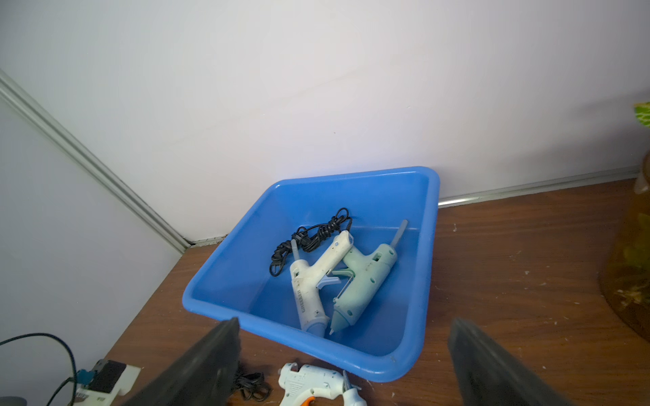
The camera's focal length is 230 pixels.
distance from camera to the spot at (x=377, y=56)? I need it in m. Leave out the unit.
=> 0.348
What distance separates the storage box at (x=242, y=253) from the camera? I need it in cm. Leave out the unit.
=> 48.8
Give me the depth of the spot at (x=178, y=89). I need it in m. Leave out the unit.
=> 0.447
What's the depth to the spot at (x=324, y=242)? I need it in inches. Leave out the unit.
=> 20.4
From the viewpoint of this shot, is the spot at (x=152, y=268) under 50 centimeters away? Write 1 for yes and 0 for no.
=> 0
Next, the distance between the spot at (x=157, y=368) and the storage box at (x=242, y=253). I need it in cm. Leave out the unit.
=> 28.9
